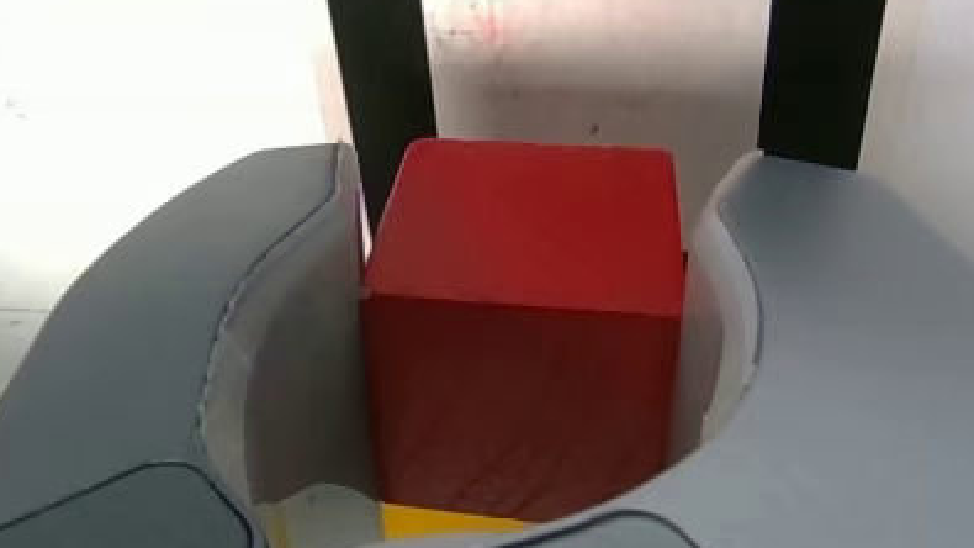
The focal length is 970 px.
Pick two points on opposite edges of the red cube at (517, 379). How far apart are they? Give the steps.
Actual size: about 5.0 cm
Edges: (510, 516), (531, 144)
Size in the image = sqrt((531 - 510)^2 + (516 - 144)^2) = 373 px
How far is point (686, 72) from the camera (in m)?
0.177
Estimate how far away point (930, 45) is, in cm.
16.5
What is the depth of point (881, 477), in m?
0.065
